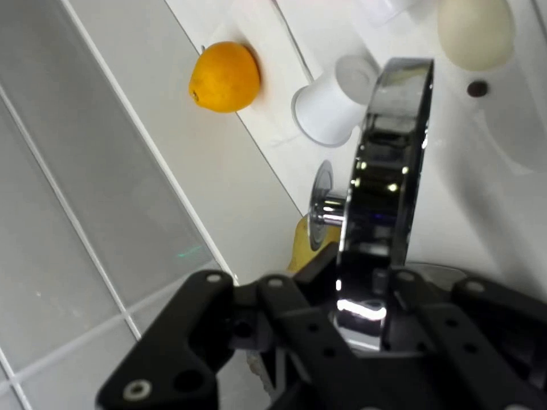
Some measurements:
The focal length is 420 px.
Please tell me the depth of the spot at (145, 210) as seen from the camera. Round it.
~17 in

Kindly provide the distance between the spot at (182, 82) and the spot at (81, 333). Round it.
~11 in

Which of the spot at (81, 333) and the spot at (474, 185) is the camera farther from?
the spot at (81, 333)

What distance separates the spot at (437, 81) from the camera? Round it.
~9 in

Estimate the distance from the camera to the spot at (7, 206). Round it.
~16 in

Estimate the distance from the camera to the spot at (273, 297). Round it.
~4 in

